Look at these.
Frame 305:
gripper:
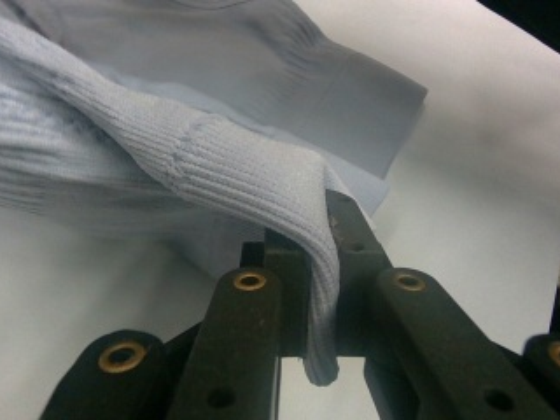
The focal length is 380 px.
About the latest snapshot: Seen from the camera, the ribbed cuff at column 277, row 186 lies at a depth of 0.088 metres.
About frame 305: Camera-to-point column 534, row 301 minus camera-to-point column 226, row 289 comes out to 0.138 metres.
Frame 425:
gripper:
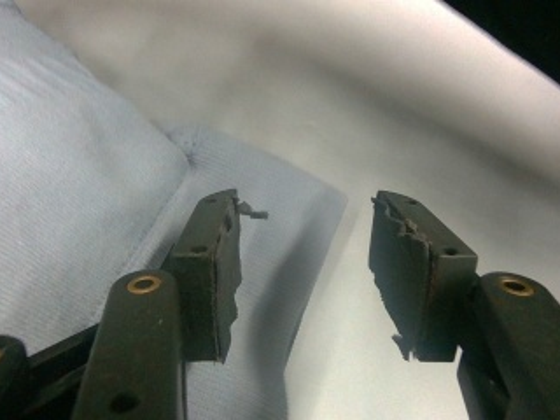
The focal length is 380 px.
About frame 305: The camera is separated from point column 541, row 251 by 0.226 metres.
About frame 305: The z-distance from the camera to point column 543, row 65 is 0.316 metres.
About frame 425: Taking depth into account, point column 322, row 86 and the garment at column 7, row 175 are 0.143 metres apart.
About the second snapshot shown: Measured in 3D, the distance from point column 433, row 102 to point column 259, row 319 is 0.149 metres.
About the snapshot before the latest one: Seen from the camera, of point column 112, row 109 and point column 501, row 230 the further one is point column 501, row 230.
